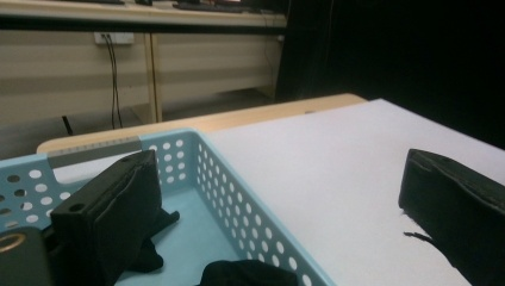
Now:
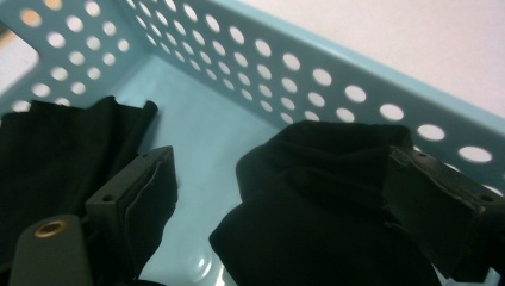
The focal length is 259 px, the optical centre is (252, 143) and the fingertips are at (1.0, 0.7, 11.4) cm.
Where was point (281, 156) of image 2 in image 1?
[232, 270]
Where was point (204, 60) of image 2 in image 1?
[220, 203]
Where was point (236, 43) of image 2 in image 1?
[238, 201]
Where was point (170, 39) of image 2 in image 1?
[208, 185]
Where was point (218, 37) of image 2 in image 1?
[231, 194]
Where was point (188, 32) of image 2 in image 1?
[219, 186]
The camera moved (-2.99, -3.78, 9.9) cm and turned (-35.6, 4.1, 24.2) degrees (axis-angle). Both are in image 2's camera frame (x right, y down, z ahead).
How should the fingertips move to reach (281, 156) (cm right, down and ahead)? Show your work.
Match in image 1: (232, 270)
Lens distortion: small
Corrected for the turn = (232, 270) rotated by (35.6, -4.1, -24.2) degrees = (233, 105)
Disparity in y = 105 - 156 = -51 px
Pixels from centre = 105 - 143 = -38 px
Depth = (focal length · move down - pixels from centre · move ahead) / disparity = (259 · (-3.78) - (-38) · 9.9) / (-51) = (-979.02 - (-376.2)) / (-51) = -602.82 / (-51) = 11.8 cm
Right of the camera = (x - centre x) · depth / focal length = (281 - 252) · 11.8 / 259 = 1.3 cm
Down from the camera = (y - centre y) · depth / focal length = (156 - 143) · 11.8 / 259 = 0.6 cm
From the fingertips = (right, down, depth) - fingertips = (1.3, 0.6, 11.8) - (1.0, 0.7, 11.4) = (0.3, -0.1, 0.4) cm
Between the fingers? yes
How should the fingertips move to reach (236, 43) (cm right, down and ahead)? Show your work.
Match in image 1: (238, 201)
Lens distortion: small
Corrected for the turn = (238, 201) rotated by (35.6, -4.1, -24.2) degrees = (209, 43)
Disparity in x = 209 - 236 = -27 px
Pixels from centre = 209 - 252 = -43 px
Depth = (focal length · move right - pixels from centre · move ahead) / disparity = (259 · (-2.99) - (-43) · 9.9) / (-27) = (-774.41 - (-425.7)) / (-27) = -348.71 / (-27) = 12.9 cm
Right of the camera = (x - centre x) · depth / focal length = (236 - 252) · 12.9 / 259 = -0.8 cm
Down from the camera = (y - centre y) · depth / focal length = (43 - 143) · 12.9 / 259 = -5.0 cm
From the fingertips = (right, down, depth) - fingertips = (-0.8, -5.0, 12.9) - (1.0, 0.7, 11.4) = (-1.8, -5.7, 1.5) cm
Between the fingers? no
